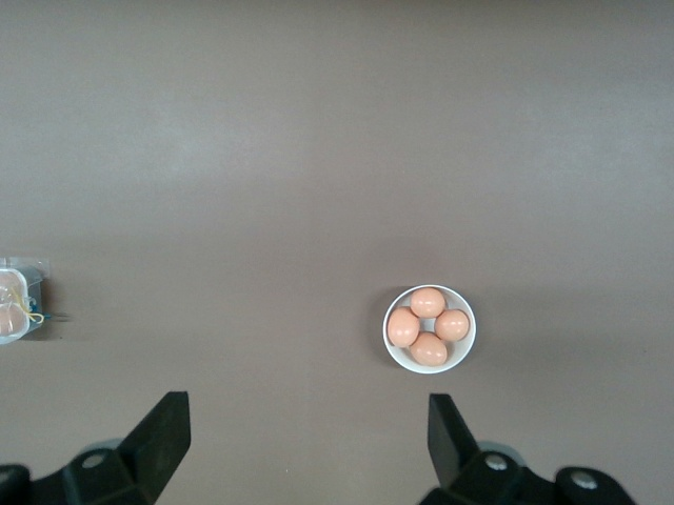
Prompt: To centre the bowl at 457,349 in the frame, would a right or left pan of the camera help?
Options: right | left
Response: right

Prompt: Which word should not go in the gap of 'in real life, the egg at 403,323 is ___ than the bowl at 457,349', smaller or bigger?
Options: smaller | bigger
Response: bigger

